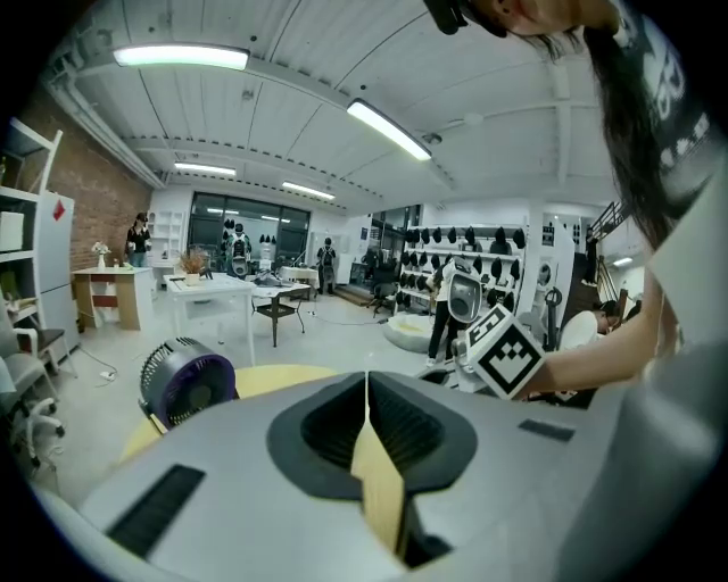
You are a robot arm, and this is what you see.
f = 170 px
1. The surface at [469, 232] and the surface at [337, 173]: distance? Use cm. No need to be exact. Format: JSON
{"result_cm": 281}
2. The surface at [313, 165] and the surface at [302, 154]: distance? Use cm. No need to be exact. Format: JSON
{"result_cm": 42}
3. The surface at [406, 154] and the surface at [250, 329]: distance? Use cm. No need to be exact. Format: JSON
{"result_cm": 307}
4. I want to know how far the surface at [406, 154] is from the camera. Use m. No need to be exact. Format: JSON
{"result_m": 2.23}
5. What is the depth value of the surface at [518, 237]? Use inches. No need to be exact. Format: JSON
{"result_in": 66}
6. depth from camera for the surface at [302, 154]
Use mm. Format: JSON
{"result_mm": 2461}
